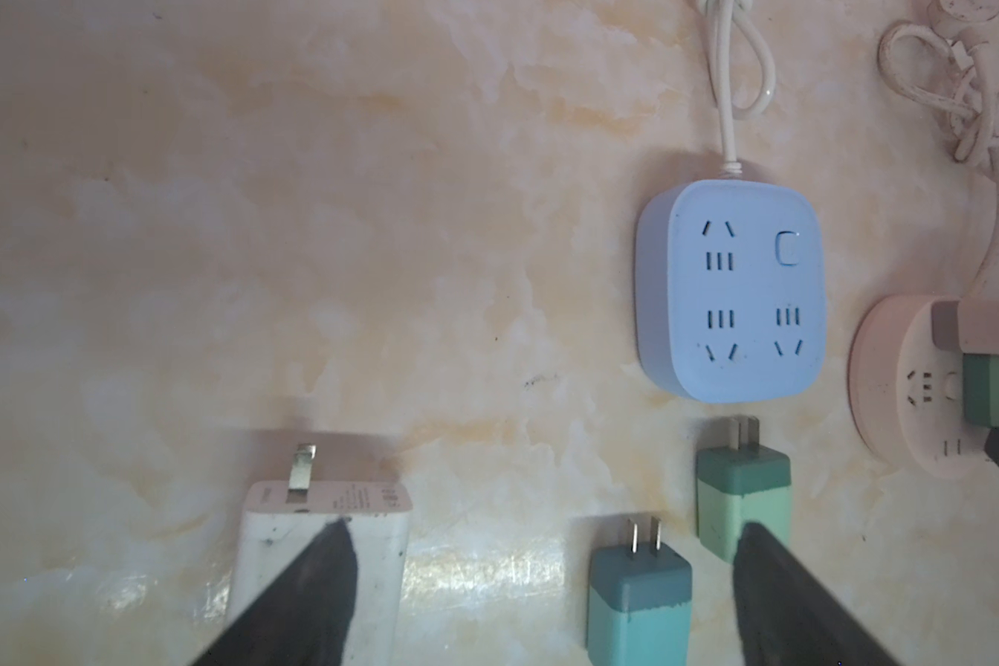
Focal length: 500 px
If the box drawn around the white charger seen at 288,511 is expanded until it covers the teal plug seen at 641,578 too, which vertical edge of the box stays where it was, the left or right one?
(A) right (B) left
(B)
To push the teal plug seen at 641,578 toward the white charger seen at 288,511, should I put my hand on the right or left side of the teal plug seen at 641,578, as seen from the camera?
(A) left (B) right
(B)
